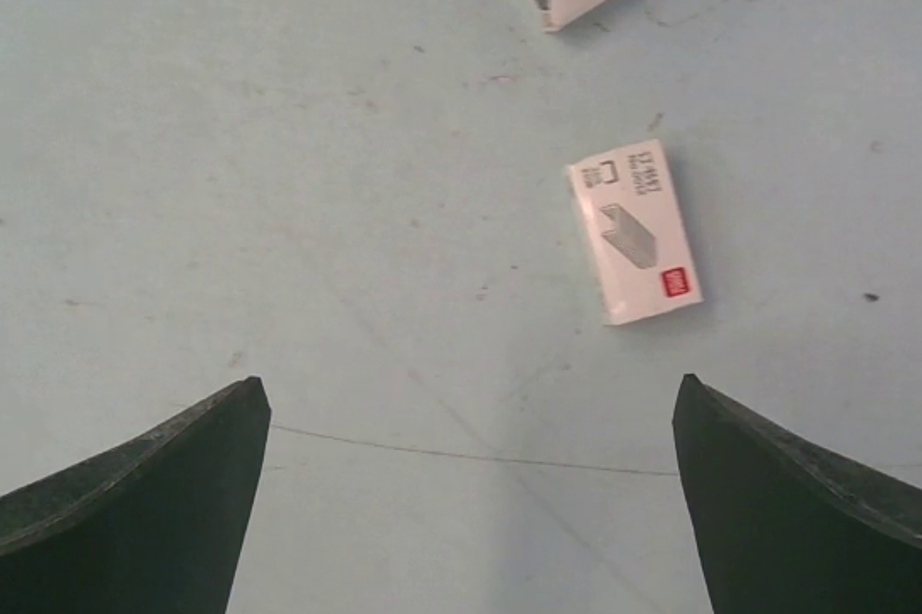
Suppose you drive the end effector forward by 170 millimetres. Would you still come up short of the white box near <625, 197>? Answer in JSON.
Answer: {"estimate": false}
